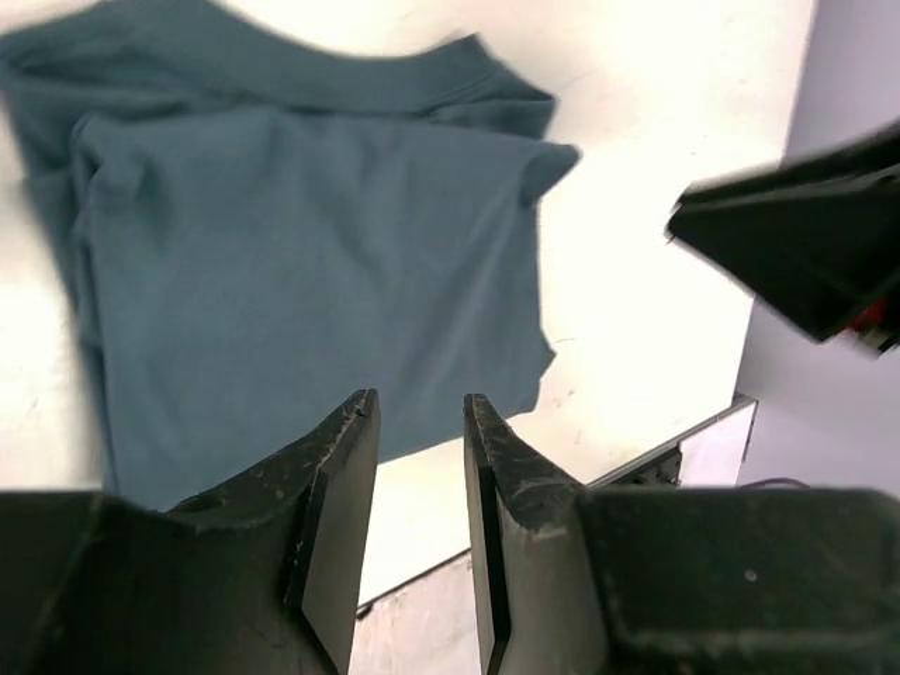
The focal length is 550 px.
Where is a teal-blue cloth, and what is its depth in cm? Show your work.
Position in the image: (291, 225)
Edge pixels: (64, 279), (563, 146)
Size in pixels = sqrt((563 - 64)^2 + (279 - 146)^2) = 516 px
Real size ≈ 25.1 cm
Distance = focal length * real size / size in pixels = 550 * 25.1 / 516 = 26.8 cm
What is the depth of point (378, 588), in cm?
38.3
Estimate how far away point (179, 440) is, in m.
0.24
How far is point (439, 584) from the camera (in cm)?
42.2
